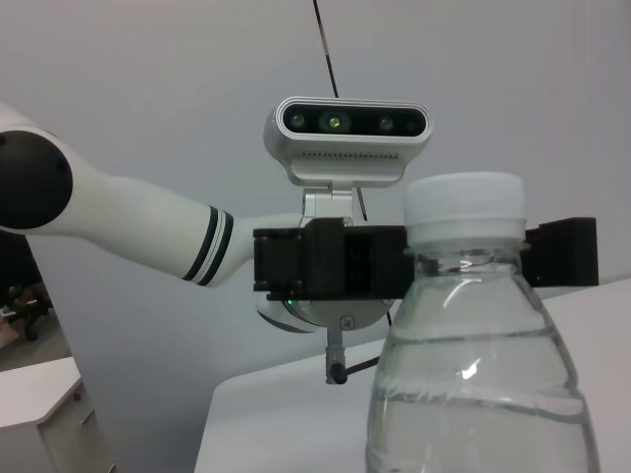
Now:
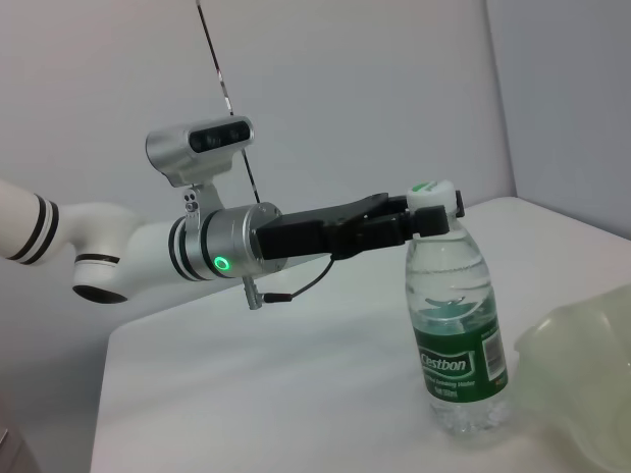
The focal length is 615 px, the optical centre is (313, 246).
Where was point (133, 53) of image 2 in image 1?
[259, 119]
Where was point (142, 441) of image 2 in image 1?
out of view
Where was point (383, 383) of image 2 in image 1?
out of view
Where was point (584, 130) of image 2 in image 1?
out of view
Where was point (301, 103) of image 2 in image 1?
[427, 172]
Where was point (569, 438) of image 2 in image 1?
out of view
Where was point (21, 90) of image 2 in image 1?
[150, 152]
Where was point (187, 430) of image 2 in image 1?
out of view
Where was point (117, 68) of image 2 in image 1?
[243, 133]
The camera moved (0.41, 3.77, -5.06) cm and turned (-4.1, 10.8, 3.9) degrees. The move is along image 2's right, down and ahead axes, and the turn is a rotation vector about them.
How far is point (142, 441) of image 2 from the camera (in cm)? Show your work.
Match in image 1: out of view, so can't triangulate
Depth ≈ 53.7 cm
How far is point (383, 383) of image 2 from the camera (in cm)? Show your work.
Match in image 1: out of view, so can't triangulate
Depth ≈ 52.8 cm
